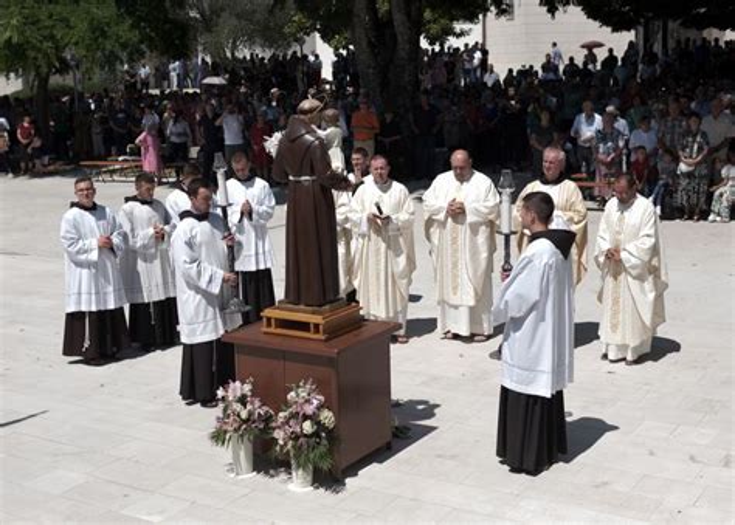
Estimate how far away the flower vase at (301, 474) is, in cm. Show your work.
Edge pixels: (293, 458), (294, 491)
Real size ≈ 23.5 cm
Size in pixels = sqrt((294 - 293)^2 + (491 - 458)^2) = 33 px
Focal length ≈ 1130 px
Distance from the camera = focal length * real size / size in pixels = 1130 * 23.5 / 33 = 804.7 cm
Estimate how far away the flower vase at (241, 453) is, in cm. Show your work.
Edge pixels: (241, 436), (241, 476)
Real size ≈ 29.3 cm
Size in pixels = 476 - 436 = 40 px
Distance from the camera = focal length * real size / size in pixels = 1130 * 29.3 / 40 = 827.7 cm
